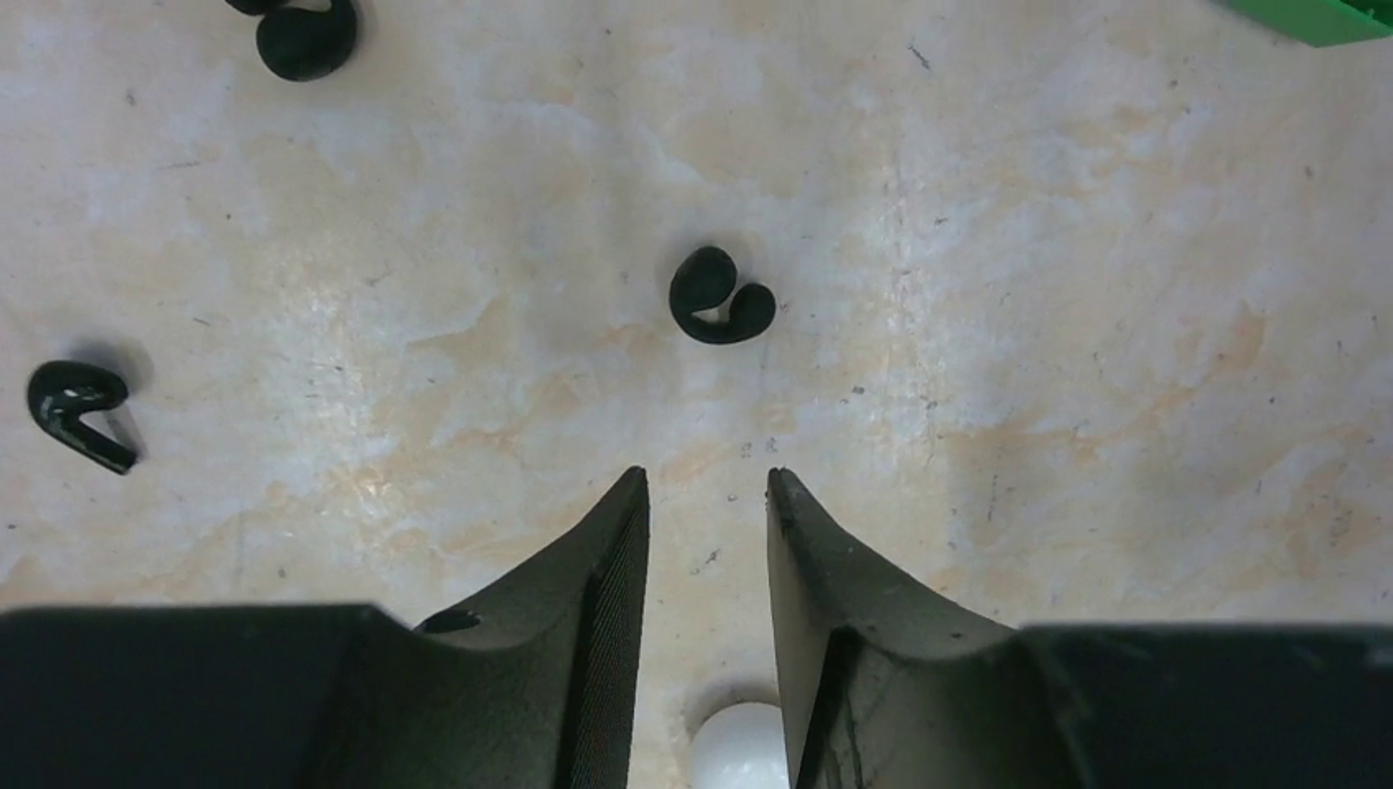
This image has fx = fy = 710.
How long is the small black earbud near column 703, row 283 from one end to the other? A rough figure will do. Use a full sentence. Answer: Measured end to end, the small black earbud near column 703, row 283 is approximately 1 inch.
the small black earbud near column 703, row 283 broader than 2 inches Answer: no
